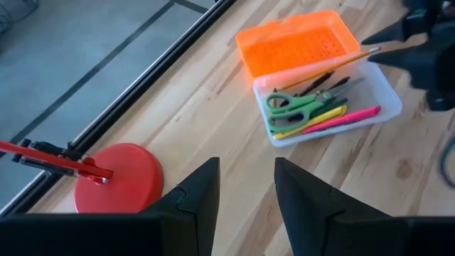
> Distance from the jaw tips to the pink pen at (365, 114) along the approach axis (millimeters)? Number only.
275
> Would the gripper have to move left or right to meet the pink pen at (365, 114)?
right
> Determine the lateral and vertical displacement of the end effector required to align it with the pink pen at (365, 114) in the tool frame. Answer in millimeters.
219 to the right, 51 down
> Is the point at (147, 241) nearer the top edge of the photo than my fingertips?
no
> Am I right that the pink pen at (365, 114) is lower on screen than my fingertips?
no
